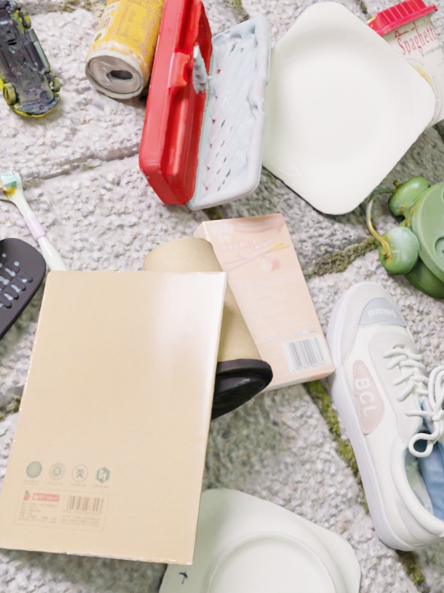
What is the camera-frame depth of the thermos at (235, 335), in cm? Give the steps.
Edges: (169, 240), (244, 403)
Physical span across the view ≈ 14.3 cm
Span in the image = √((244 - 169)² + (403 - 240)²) = 179 px
Focal length ≈ 750 px
Depth = focal length · physical span / span in the image = 750 · 14.3 / 179 = 59.9 cm
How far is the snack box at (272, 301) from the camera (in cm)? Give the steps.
Edges: (235, 218), (293, 385)
Physical span across the view ≈ 15.7 cm
Span in the image = √((293 - 235)² + (385 - 218)²) = 177 px
Depth = focal length · physical span / span in the image = 750 · 15.7 / 177 = 66.5 cm
